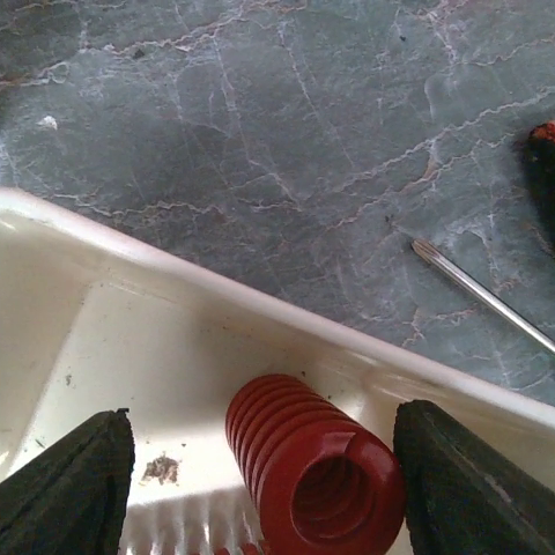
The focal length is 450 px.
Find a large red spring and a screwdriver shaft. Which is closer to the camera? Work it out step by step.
Large red spring: pixel (324, 480), depth ≈ 9.6 cm
Screwdriver shaft: pixel (424, 249), depth ≈ 14.4 cm
Compare the depths: 9.6 < 14.4
Closer to the camera: large red spring
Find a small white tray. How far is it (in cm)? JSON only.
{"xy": [139, 334], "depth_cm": 12.9}
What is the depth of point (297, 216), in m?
0.14
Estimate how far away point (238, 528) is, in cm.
13.3
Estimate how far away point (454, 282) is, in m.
0.15
